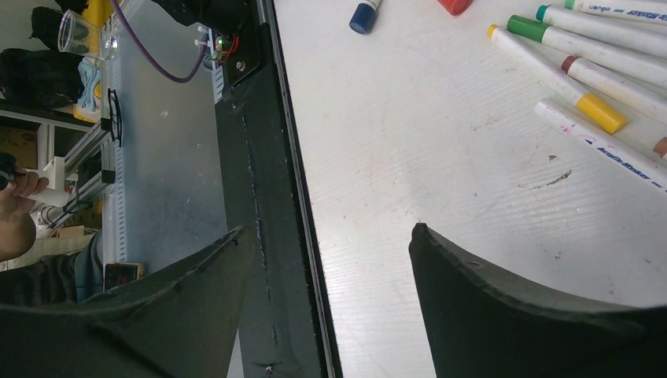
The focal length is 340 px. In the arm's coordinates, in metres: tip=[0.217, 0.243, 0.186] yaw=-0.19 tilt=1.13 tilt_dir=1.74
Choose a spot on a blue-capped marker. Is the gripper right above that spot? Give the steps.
Blue-capped marker: at (362, 21)
Going straight down, the gripper lands at: (455, 232)
Offset right in the picture ≈ -0.076 m
Offset up in the picture ≈ 0.212 m
Picture right, in the arm's axes = (cos(yaw), sin(yaw)) = (cos(-0.19), sin(-0.19)) = (0.982, -0.189)
Picture up, in the arm's axes = (-sin(yaw), cos(yaw)) = (0.189, 0.982)
Move = offset right × picture right + offset up × picture up = -0.076 × (0.982, -0.189) + 0.212 × (0.189, 0.982) = (-0.035, 0.223) m
Target = tip + move = (0.217, 0.243) + (-0.035, 0.223) = (0.182, 0.466) m
Length of the move = √((-0.035)² + 0.223²) = 0.226 m
Lined up (within 0.02 m)? 0.226 ≥ 0.02, so no
